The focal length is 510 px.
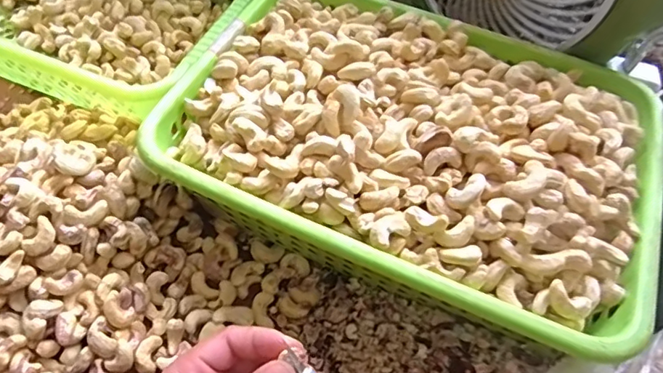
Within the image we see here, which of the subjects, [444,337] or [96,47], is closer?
[444,337]

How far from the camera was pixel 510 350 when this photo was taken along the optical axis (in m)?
0.355

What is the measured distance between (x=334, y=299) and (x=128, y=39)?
34.5 cm

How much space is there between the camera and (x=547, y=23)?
486 millimetres

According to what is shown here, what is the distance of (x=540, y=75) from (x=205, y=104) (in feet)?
0.907

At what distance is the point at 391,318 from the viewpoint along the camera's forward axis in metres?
0.371

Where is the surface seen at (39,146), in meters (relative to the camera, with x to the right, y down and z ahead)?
(-0.222, -0.030, 0.371)

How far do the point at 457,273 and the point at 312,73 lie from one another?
0.600 feet

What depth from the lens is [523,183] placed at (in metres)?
0.339

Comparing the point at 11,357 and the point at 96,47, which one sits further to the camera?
the point at 96,47

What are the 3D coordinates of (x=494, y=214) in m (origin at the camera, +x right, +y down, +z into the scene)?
(0.102, 0.018, 0.333)

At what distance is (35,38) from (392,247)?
1.430 feet

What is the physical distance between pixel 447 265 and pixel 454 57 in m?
0.191

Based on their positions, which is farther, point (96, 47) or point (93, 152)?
point (96, 47)

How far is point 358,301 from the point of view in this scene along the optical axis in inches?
15.14

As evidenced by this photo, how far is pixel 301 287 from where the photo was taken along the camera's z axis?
0.391 metres

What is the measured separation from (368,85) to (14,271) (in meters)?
0.283

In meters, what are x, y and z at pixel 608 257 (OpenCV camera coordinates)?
(0.172, 0.045, 0.337)

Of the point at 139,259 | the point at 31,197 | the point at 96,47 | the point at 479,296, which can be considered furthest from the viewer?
the point at 96,47

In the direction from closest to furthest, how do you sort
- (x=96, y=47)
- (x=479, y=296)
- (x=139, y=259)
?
(x=479, y=296) → (x=139, y=259) → (x=96, y=47)

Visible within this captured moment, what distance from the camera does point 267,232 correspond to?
0.395 m

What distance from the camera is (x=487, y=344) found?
0.355 meters

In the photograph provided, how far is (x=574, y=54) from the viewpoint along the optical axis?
0.465 metres
